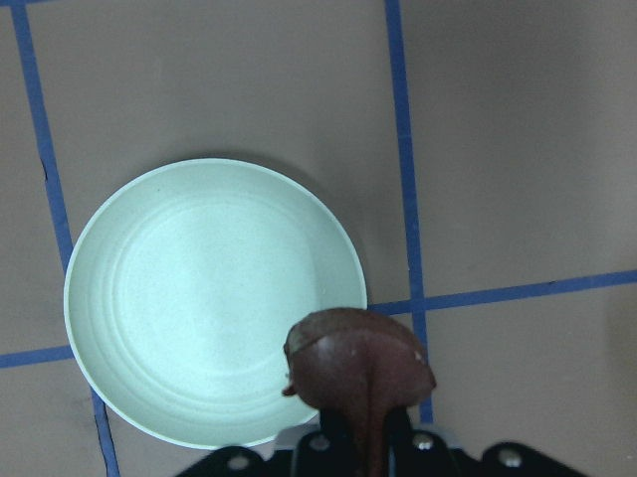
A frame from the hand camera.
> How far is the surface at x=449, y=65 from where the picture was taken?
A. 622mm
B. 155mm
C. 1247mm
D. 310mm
D
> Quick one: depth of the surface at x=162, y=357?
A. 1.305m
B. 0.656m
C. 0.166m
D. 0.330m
D
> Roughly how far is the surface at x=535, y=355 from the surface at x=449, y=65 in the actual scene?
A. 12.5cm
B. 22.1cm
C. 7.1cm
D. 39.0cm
B
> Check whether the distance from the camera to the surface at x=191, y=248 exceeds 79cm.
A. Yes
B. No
B
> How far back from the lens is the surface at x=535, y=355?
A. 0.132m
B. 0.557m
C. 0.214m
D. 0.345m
D
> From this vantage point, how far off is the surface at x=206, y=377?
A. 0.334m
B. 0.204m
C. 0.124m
A
